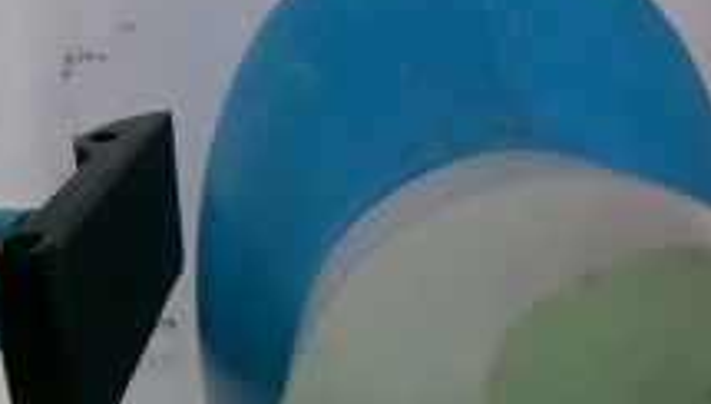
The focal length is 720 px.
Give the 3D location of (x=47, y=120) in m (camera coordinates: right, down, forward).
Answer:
(-0.096, -0.025, 0.223)

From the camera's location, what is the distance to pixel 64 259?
0.076 metres

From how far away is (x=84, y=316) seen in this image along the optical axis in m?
0.080

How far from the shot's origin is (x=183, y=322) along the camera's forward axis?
237mm

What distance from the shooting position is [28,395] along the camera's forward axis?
0.078 meters

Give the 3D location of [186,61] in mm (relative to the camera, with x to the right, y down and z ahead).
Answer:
(-52, -44, 220)

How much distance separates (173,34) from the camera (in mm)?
219

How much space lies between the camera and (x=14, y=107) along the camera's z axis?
0.726ft

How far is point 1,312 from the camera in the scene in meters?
0.075

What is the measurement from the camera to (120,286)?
0.091 meters

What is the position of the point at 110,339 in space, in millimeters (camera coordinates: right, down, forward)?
(-29, 16, 87)

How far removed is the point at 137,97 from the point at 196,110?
0.019 metres

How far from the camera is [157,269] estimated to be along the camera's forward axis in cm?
11.0
